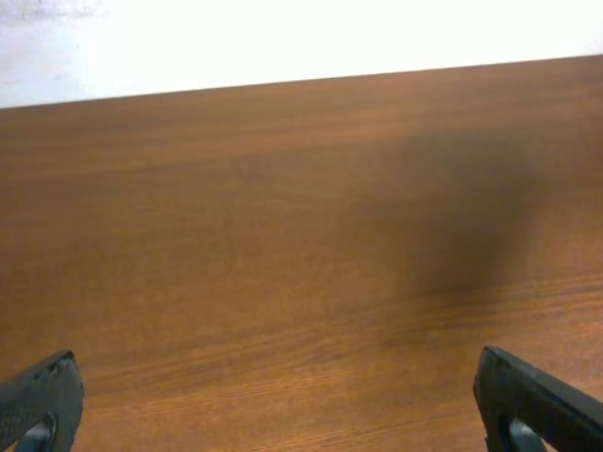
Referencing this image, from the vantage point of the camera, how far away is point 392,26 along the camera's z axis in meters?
0.578

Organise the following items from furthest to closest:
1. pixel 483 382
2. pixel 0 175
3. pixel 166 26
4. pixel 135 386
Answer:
pixel 166 26
pixel 0 175
pixel 135 386
pixel 483 382

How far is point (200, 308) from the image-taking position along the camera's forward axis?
1.238 ft

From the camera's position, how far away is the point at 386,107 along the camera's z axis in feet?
1.911

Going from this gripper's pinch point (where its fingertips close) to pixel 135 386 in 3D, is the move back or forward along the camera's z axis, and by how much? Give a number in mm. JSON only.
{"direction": "forward", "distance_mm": 235}

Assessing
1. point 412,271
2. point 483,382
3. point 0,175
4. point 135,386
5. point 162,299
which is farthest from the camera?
point 0,175

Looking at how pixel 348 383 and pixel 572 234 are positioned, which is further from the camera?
pixel 572 234

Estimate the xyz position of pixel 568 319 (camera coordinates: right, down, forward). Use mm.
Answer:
(254, 89, 398)

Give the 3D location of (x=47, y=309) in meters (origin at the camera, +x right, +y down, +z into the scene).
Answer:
(-0.236, 0.078, 0.364)

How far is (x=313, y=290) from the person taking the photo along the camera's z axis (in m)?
0.398

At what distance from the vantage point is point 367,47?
593 mm

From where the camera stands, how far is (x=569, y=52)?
689 mm

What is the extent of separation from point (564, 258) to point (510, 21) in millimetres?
382

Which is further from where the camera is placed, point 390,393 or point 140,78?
point 140,78

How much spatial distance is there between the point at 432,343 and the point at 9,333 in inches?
14.97

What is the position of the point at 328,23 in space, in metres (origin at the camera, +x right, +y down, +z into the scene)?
(0.036, -0.274, 0.552)

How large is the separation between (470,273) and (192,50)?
43.9cm

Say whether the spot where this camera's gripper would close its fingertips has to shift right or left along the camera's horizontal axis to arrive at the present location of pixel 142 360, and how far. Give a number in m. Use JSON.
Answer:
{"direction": "left", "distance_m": 0.131}

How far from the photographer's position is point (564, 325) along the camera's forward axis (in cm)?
39.4

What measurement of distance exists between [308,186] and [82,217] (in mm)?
254

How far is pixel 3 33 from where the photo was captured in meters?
0.465

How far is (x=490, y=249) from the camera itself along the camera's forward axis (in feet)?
1.456

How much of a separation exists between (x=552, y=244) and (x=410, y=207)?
0.155 metres

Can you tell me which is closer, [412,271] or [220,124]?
[412,271]

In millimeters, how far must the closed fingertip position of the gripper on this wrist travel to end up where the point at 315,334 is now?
283

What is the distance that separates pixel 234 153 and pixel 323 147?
11.3 centimetres

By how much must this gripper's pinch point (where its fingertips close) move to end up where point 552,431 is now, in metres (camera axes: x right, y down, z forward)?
(0.049, 0.002, -0.023)
